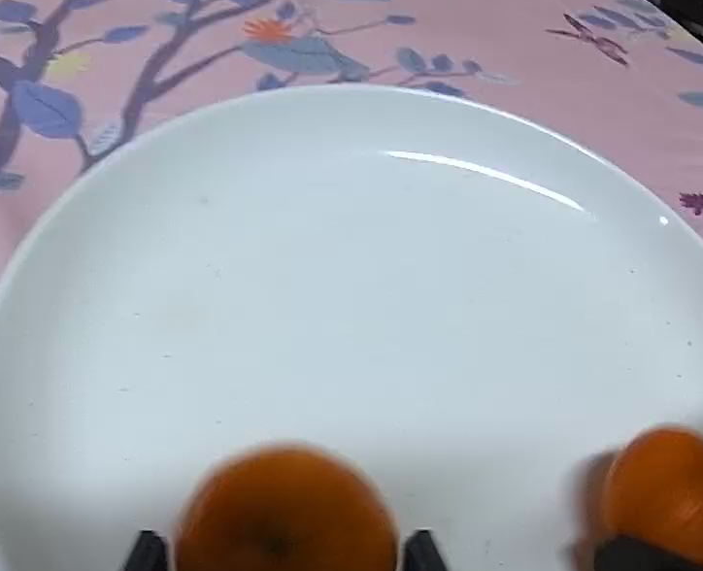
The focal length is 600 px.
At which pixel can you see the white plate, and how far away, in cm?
(389, 306), 19.5 cm

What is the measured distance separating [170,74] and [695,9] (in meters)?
1.070

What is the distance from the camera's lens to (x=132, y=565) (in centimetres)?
9.0

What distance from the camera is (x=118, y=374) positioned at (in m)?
0.158

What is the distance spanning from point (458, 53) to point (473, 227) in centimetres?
16.9

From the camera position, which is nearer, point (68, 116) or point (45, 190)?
point (45, 190)

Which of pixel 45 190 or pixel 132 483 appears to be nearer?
pixel 132 483

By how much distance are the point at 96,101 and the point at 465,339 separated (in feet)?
0.646

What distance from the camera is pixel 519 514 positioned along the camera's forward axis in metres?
0.154

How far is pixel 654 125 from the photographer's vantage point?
1.103ft

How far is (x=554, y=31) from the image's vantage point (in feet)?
1.326

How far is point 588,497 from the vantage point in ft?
0.527

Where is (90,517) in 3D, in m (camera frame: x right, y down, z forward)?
(-0.063, 0.054, 0.126)

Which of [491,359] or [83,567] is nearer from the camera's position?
[83,567]

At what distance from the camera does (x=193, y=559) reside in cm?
10.1

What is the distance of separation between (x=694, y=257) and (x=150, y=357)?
201 mm

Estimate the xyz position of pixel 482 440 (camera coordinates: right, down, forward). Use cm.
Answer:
(3.9, 4.4, 16.8)

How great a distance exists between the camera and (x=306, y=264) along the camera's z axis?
0.653 feet
